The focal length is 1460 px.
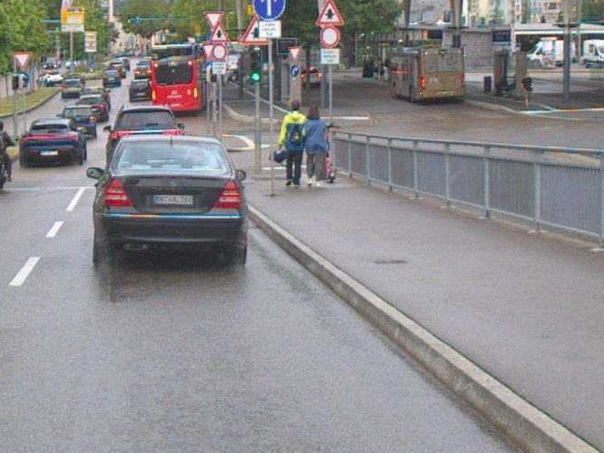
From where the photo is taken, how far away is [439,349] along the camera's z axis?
9.62 metres

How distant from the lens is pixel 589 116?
6662 centimetres

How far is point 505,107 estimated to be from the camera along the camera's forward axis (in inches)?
3007

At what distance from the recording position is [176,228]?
14760 mm

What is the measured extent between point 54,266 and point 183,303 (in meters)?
3.47

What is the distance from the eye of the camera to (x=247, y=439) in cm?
736

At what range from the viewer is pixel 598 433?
6.83 m

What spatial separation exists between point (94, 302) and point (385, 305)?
107 inches

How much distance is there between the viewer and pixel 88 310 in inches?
479

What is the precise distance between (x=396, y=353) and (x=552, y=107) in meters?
66.7

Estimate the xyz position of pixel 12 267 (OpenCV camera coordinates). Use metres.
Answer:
(-3.13, 0.43, 15.58)

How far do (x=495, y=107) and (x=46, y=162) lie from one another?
127ft

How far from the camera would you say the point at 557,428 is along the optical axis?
7033 millimetres

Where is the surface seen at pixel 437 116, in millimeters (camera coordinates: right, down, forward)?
(6645, -5190, 72713)

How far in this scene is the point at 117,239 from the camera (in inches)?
581

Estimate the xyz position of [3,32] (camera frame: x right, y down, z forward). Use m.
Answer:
(-10.75, -6.62, 51.62)

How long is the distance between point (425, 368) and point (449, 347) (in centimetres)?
28
